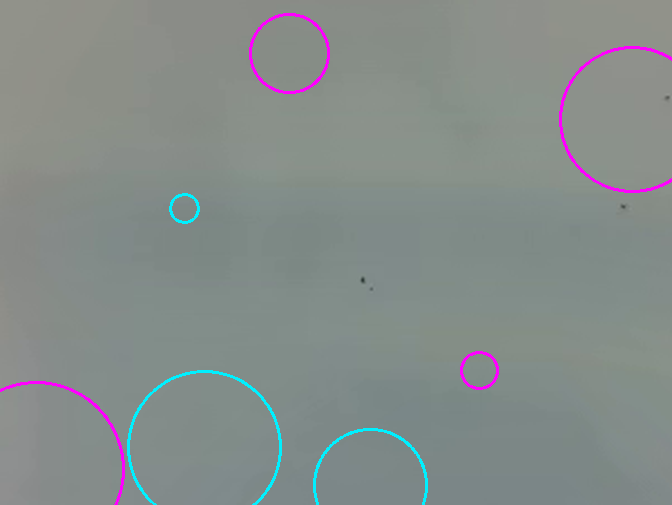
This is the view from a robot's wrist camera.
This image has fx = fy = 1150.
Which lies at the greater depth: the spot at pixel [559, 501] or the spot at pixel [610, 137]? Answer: The spot at pixel [610, 137]
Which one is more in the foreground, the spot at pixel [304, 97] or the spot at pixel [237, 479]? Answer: The spot at pixel [237, 479]
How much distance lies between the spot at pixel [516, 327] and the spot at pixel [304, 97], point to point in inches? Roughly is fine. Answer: 4 in
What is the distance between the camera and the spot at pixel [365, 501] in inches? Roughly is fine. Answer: 12 in
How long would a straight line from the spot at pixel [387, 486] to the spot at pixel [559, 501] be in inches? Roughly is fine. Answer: 2 in
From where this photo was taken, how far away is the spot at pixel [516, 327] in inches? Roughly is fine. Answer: 13 in
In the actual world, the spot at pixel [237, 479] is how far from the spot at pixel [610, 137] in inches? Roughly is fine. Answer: 6 in
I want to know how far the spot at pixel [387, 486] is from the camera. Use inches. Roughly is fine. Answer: 12 in
